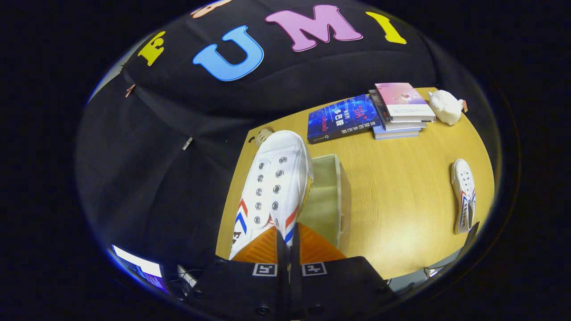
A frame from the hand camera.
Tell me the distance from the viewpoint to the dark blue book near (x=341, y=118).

464 mm

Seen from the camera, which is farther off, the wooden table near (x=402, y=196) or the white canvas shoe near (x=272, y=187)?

the wooden table

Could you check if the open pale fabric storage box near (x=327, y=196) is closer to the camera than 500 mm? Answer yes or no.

yes

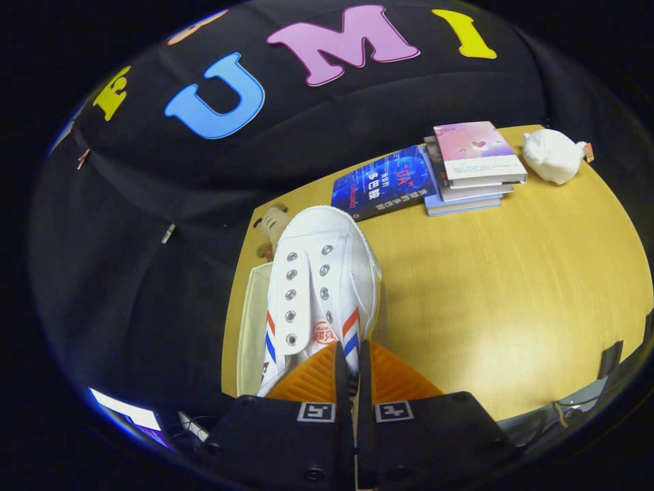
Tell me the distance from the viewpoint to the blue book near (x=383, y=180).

496 mm

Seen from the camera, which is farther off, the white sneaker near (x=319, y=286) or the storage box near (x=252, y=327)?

the storage box

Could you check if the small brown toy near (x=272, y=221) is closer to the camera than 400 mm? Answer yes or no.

no

